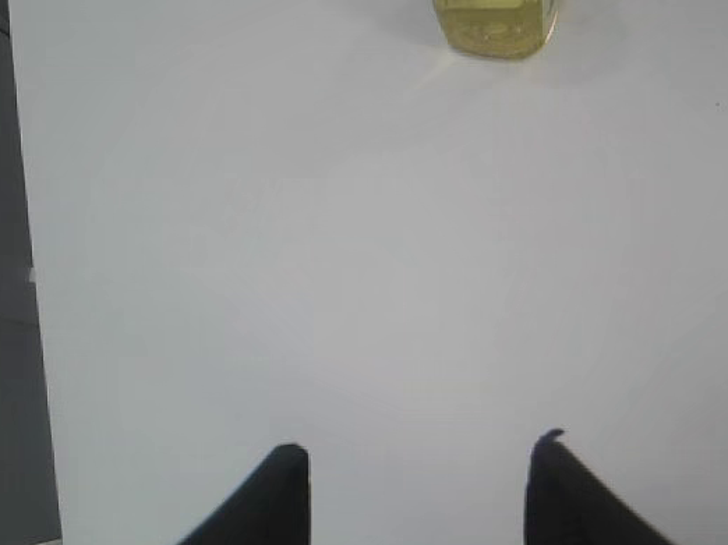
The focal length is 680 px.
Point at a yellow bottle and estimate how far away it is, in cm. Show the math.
Pixel: (497, 28)
Opposite edges: (442, 29), (552, 29)
Apparent size = 552 − 442 = 110 px
True size ≈ 5.9 cm
Depth = focal length × true size / apparent size = 680 × 5.9 / 110 = 36.5 cm
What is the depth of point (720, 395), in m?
0.332
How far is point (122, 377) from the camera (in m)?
0.406
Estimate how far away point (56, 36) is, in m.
0.452
